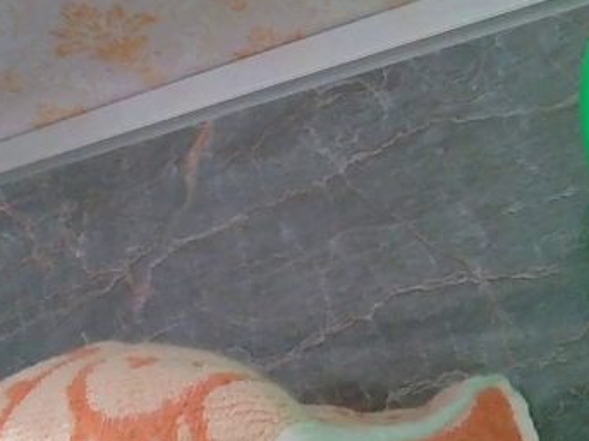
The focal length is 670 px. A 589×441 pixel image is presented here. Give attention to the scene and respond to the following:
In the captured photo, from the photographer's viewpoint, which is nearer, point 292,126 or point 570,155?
point 570,155

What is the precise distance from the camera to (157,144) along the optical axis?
0.360 metres

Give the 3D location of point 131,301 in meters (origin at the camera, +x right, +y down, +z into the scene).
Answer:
(-0.083, 0.041, 0.340)

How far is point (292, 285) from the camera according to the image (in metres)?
0.309

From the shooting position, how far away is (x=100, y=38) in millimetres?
345

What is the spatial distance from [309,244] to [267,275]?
25mm

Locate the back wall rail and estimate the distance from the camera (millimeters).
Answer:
(296, 52), 351 millimeters

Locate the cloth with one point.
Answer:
[184, 426]

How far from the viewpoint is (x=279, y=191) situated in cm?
32.5

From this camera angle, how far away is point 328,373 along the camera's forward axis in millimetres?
292

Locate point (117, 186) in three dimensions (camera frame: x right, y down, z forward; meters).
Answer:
(-0.096, -0.018, 0.363)

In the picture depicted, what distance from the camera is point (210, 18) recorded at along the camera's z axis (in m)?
0.340

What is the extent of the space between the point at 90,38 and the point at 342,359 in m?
0.205

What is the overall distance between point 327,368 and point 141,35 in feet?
0.629

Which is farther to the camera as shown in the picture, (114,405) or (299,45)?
(299,45)

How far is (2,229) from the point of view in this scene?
0.387 meters

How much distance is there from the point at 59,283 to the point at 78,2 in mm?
146

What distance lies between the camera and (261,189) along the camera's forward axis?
12.94 inches

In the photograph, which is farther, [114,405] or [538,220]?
[538,220]
